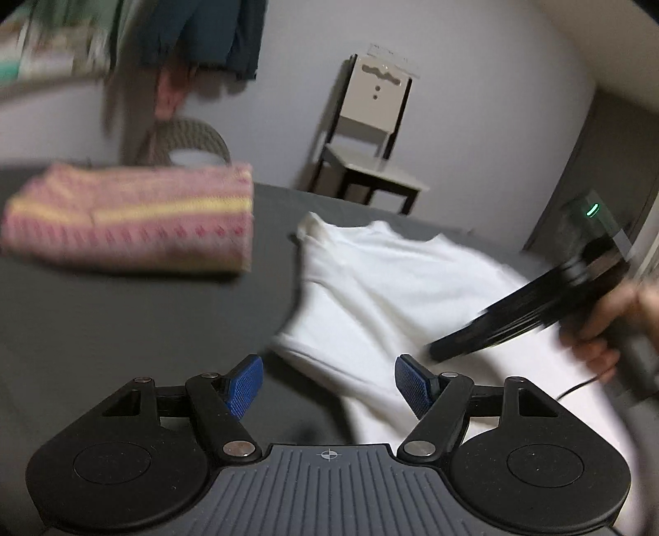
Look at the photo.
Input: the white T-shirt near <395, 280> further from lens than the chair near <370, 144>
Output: no
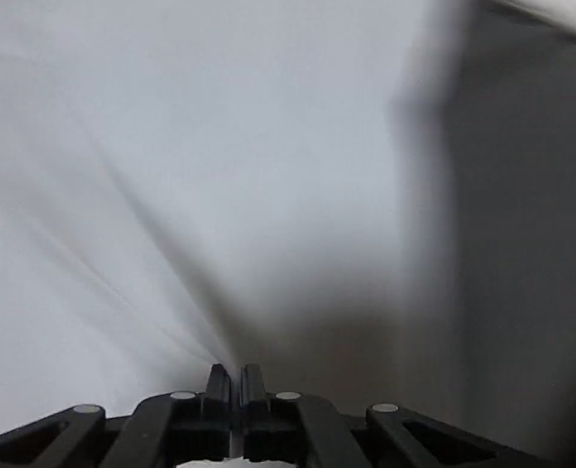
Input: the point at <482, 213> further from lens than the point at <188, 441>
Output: yes
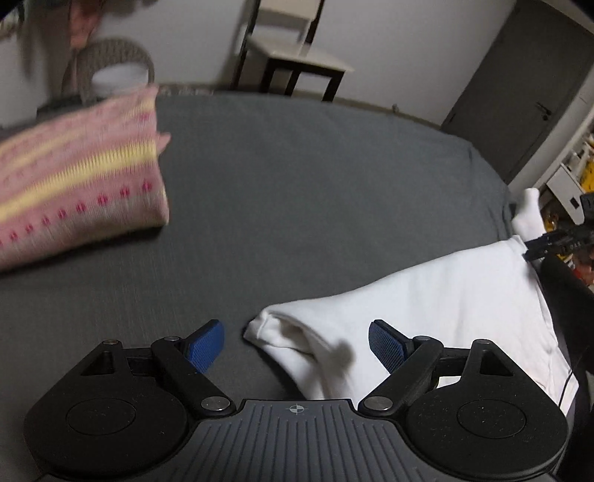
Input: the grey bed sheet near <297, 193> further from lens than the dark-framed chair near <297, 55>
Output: no
